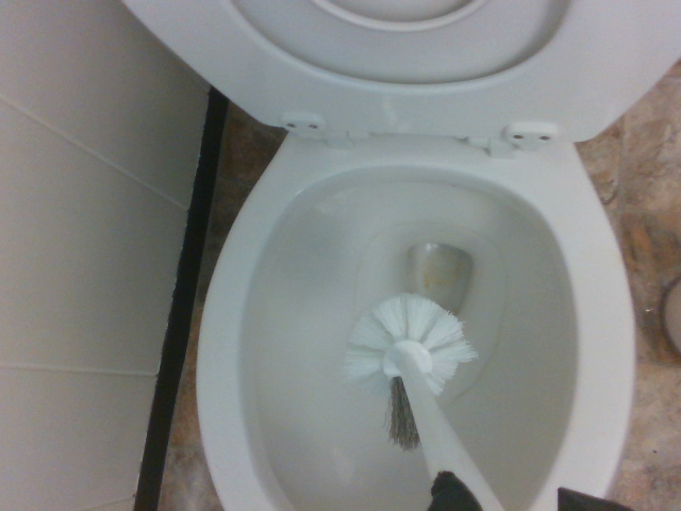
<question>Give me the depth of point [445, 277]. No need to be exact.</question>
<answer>0.81 metres</answer>
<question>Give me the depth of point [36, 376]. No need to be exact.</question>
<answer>0.66 metres</answer>
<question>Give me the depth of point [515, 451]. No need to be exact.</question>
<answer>0.54 metres</answer>
